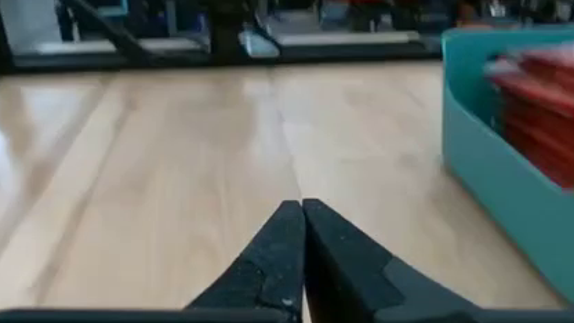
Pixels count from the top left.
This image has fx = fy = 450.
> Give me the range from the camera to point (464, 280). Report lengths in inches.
Estimated at 12.1 inches.
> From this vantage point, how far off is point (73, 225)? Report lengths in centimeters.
Its depth is about 34.4 centimeters.
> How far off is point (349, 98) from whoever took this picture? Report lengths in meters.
Roughly 0.587 meters from the viewpoint.
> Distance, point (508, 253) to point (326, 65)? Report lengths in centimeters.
Roughly 44.2 centimeters.
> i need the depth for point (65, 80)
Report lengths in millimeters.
It's about 636 millimeters away.
